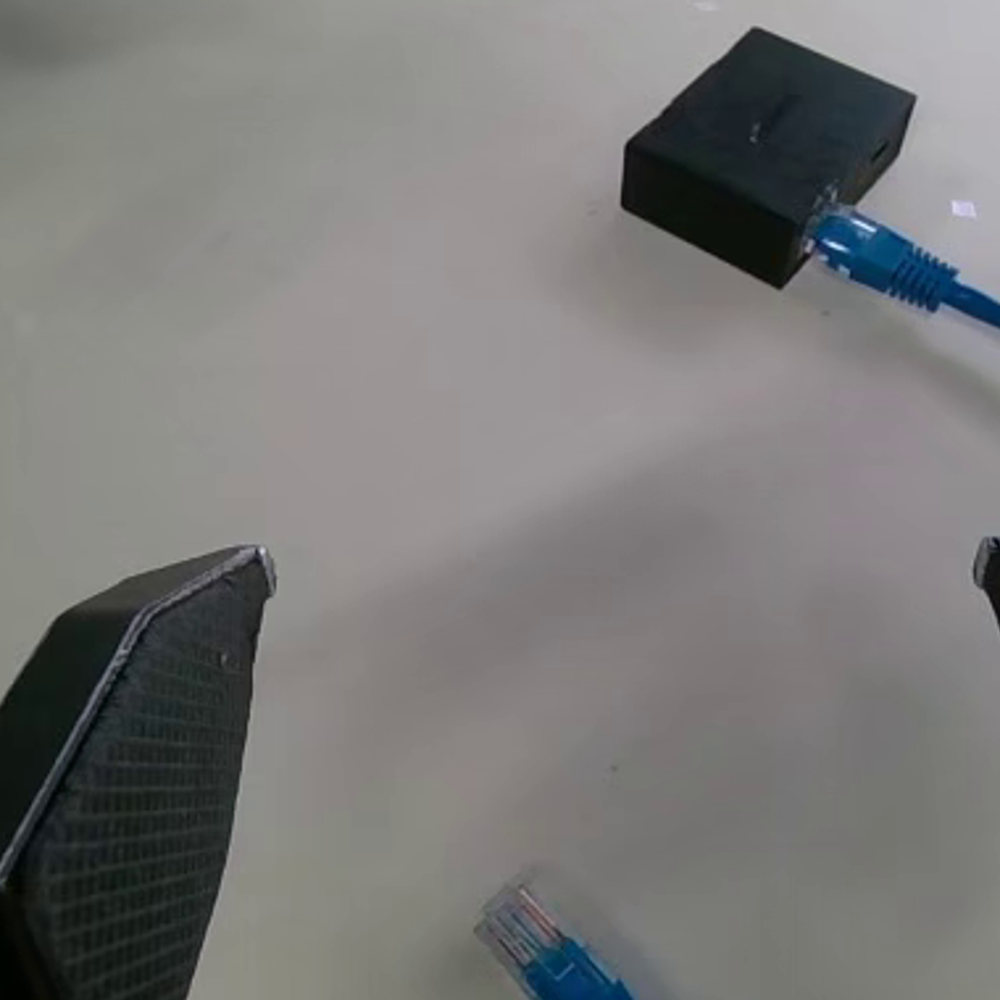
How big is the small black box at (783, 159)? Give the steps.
Physical span ≈ 4.3 cm
Edge pixels: (673, 103), (858, 197)
Span in the image = √((858 - 673)² + (197 - 103)²) = 208 px
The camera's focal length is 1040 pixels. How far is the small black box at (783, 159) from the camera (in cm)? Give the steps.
Depth = focal length · physical span / span in the image = 1040 · 4.3 / 208 = 21.5 cm
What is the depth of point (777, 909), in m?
0.135
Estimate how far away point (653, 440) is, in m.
0.184
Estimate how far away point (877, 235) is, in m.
0.199
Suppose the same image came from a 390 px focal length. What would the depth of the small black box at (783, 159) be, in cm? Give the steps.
Depth = focal length · physical span / span in the image = 390 · 4.3 / 208 = 8.1 cm
